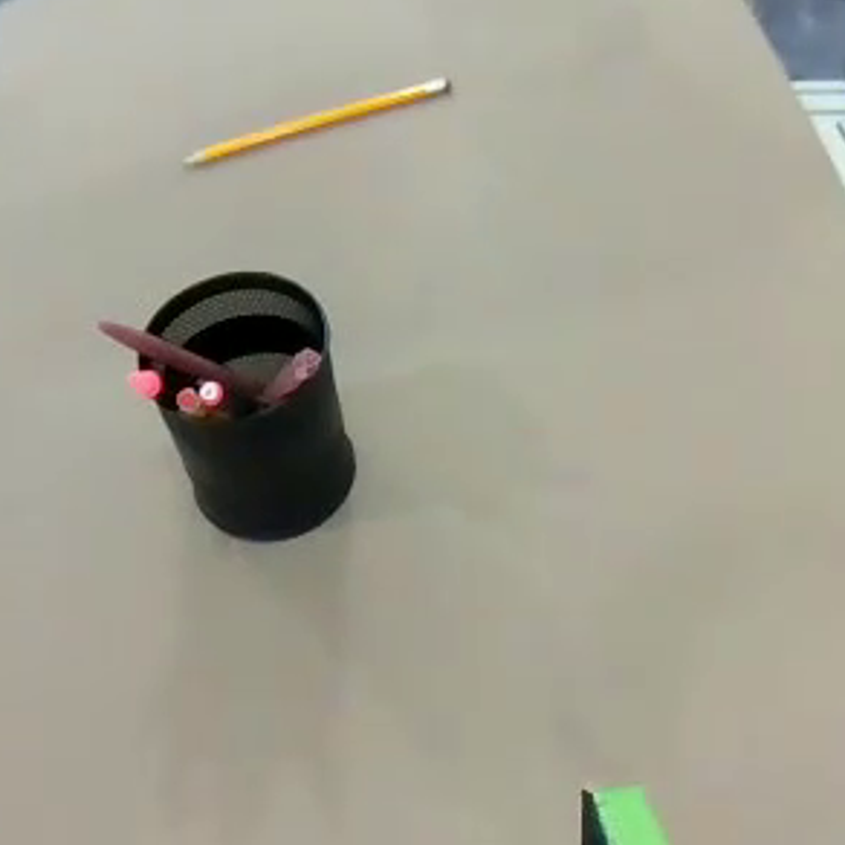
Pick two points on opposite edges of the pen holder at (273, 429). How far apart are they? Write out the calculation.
Physical span ~ 12.5 cm
Edge pixels: (225, 274), (279, 538)
Span in pixels = sqrt((279 - 225)**2 + (538 - 274)**2) = 269 px
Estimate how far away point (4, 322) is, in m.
0.61
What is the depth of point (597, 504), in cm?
48.4
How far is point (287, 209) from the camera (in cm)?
61.5
